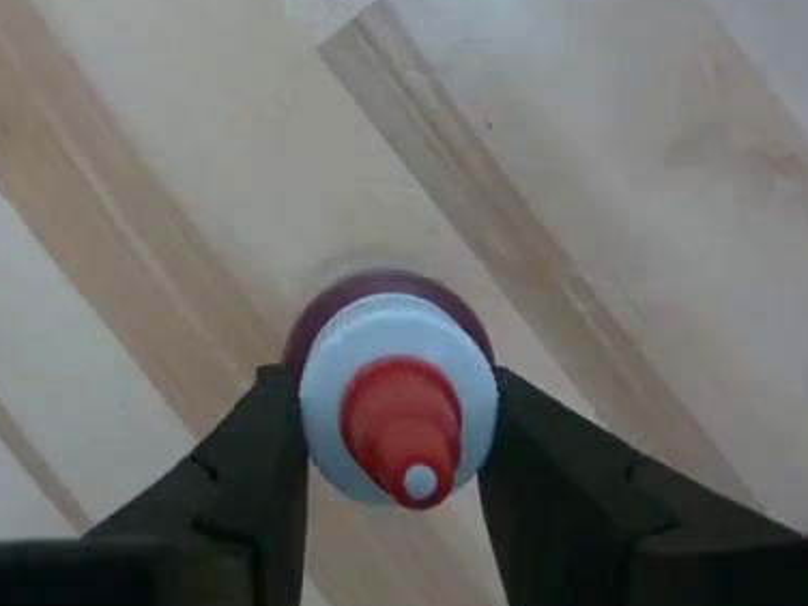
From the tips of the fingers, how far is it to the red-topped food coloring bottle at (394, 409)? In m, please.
0.025 m

